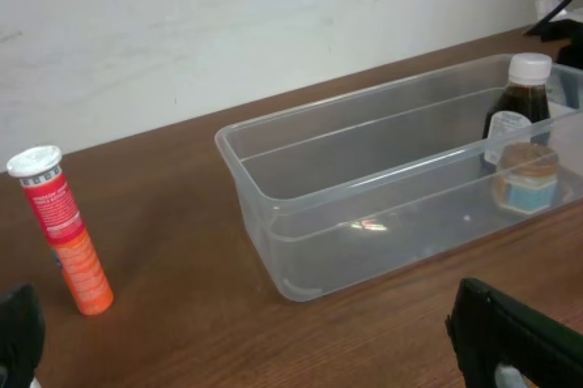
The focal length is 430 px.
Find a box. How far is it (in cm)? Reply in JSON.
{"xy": [364, 179], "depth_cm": 27.6}
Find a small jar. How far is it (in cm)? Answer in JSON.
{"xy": [527, 167], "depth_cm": 32.8}
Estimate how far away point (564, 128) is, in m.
0.32
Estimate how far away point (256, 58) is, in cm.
67.0
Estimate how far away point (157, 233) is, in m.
0.42
